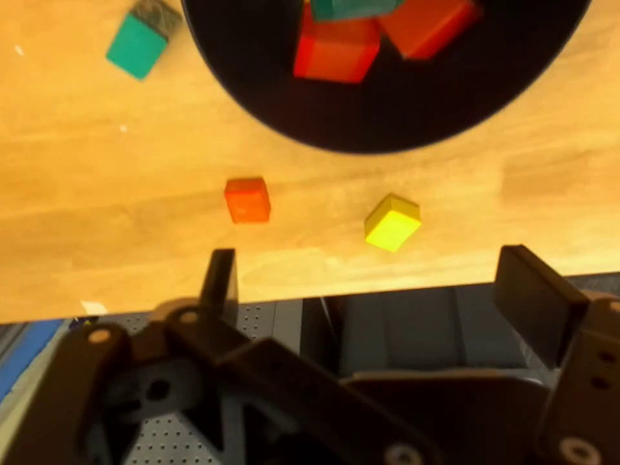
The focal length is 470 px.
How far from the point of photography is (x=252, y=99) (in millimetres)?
239

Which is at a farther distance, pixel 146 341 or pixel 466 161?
pixel 466 161

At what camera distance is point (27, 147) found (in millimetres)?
349

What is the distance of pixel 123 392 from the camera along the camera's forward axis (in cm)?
9.9

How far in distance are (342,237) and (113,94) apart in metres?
0.203

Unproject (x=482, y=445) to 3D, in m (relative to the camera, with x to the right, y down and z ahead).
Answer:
(0.028, 0.035, 0.079)

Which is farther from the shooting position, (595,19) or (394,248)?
(394,248)

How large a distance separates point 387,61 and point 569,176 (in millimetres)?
159

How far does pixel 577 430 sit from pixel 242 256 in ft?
1.179

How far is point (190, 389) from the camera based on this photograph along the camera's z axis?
0.106 meters

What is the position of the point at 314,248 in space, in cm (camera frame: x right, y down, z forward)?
(0.4, 1.4, 40.5)

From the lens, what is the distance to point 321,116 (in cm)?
26.4

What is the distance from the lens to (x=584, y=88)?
0.293 m

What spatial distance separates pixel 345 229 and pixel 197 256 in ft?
0.448

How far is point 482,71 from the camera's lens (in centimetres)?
24.5

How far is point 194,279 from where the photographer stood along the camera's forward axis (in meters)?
0.446

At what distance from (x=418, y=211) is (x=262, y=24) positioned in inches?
7.08

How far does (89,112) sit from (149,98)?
0.155ft

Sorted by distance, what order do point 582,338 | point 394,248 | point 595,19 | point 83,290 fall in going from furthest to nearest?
point 83,290, point 394,248, point 595,19, point 582,338

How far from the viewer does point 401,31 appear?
0.774 ft

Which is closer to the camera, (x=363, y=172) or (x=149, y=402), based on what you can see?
(x=149, y=402)

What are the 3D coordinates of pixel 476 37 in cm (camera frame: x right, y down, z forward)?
(8.6, -10.2, 25.1)

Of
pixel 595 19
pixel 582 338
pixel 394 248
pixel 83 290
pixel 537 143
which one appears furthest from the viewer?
pixel 83 290
